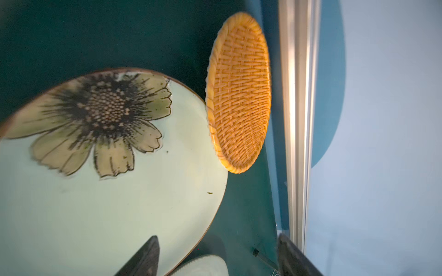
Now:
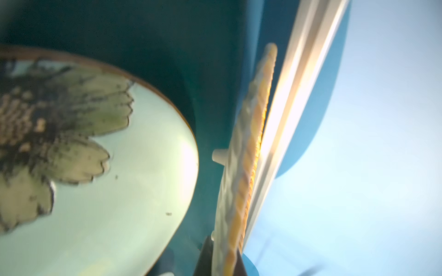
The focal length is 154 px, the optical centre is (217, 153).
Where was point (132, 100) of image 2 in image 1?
[170, 94]
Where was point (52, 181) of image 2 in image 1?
[133, 148]
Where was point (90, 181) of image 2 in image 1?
[152, 152]
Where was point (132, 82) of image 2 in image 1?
[168, 80]
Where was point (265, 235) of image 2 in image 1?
[326, 235]
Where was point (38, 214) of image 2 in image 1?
[127, 170]
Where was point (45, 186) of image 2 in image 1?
[130, 150]
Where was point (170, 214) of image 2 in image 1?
[211, 193]
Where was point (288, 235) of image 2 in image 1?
[353, 230]
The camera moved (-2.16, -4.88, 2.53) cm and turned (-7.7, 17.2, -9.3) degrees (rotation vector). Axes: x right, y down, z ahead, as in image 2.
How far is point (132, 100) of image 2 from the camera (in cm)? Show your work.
In image 1: (170, 94)
Lens distortion: small
With the camera's turn undone = (170, 94) rotated by (7.7, -17.2, 9.3) degrees = (122, 44)
Disparity in y = 44 - 100 = -56 px
Pixels from centre = 44 - 153 = -109 px
Depth = (focal length · move down - pixels from centre · move ahead) / disparity = (154 · (-4.88) - (-109) · 2.53) / (-56) = (-751.52 - (-275.77)) / (-56) = -475.75 / (-56) = 8.5 cm
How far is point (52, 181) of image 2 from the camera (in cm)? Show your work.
In image 1: (133, 148)
Lens distortion: small
With the camera's turn undone = (133, 148) rotated by (7.7, -17.2, 9.3) degrees = (60, 101)
Disparity in y = 101 - 181 = -80 px
Pixels from centre = 101 - 153 = -52 px
Depth = (focal length · move down - pixels from centre · move ahead) / disparity = (154 · (-4.88) - (-52) · 2.53) / (-80) = (-751.52 - (-131.56)) / (-80) = -619.96 / (-80) = 7.7 cm
